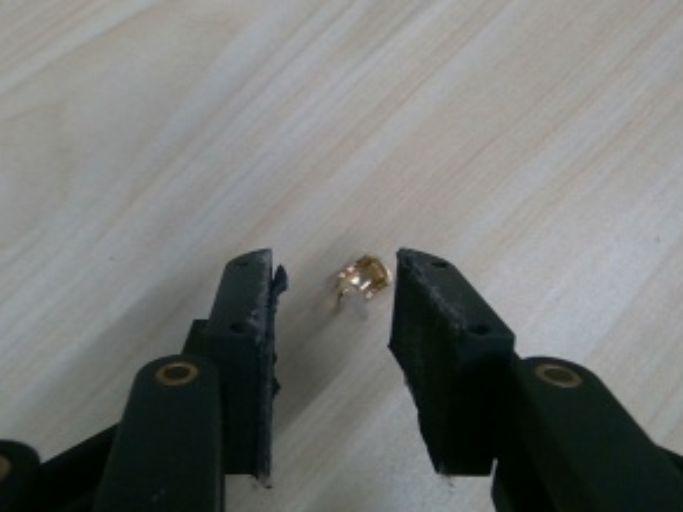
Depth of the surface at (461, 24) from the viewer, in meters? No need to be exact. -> 0.16
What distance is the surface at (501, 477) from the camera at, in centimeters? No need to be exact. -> 8
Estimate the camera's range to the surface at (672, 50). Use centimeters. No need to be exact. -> 17
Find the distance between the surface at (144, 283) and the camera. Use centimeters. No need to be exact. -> 12
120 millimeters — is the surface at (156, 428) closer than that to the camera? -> Yes
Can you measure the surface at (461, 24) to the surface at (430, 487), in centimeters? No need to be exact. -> 13
